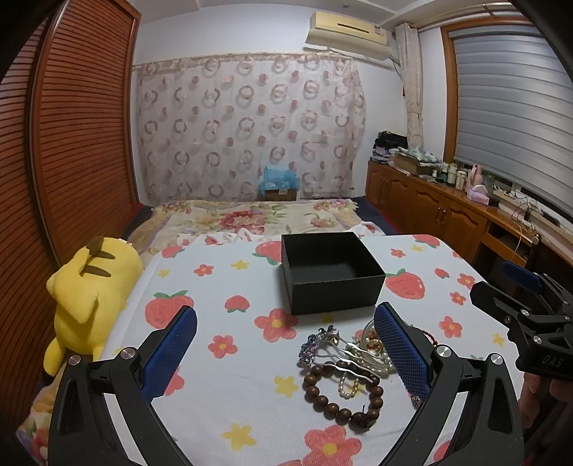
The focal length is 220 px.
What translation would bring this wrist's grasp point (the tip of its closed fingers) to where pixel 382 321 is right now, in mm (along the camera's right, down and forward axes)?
(49, 5, -31)

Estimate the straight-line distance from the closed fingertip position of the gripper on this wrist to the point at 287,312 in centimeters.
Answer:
17.0

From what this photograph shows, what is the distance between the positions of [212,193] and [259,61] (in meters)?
1.415

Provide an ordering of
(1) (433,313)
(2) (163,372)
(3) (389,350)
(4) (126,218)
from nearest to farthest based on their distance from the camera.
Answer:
(2) (163,372), (3) (389,350), (1) (433,313), (4) (126,218)

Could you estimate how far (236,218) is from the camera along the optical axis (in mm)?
1266

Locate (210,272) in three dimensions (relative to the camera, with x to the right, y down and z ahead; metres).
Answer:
(-0.130, 0.049, 0.363)

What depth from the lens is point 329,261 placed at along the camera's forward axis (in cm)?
38.7

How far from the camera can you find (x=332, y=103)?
1.830m

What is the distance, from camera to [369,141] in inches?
82.07

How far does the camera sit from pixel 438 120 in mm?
1475

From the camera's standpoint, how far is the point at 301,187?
2.210m

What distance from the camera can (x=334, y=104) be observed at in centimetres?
183.3

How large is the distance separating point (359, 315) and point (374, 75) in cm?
252.4

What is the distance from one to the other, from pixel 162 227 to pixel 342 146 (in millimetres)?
1826

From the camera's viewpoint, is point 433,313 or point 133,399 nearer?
point 133,399

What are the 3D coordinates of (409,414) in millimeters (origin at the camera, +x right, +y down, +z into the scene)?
(128, 177, 150)

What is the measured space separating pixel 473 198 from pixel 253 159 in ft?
6.296

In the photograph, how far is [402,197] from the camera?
5.642 ft

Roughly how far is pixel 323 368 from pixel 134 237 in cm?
104.4

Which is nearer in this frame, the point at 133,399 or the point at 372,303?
the point at 133,399

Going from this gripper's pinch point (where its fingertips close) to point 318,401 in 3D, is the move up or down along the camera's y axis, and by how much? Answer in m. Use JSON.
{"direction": "down", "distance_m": 0.116}

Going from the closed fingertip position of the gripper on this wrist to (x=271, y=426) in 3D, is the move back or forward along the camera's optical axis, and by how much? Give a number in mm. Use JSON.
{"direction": "forward", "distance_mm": 24}

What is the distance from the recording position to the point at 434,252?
0.424 meters

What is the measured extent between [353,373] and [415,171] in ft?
5.920

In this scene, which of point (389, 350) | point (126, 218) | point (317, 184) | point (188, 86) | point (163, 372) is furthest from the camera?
point (317, 184)

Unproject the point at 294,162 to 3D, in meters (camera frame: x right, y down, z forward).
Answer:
(0.079, -0.818, 2.101)

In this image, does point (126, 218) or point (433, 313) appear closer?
point (433, 313)
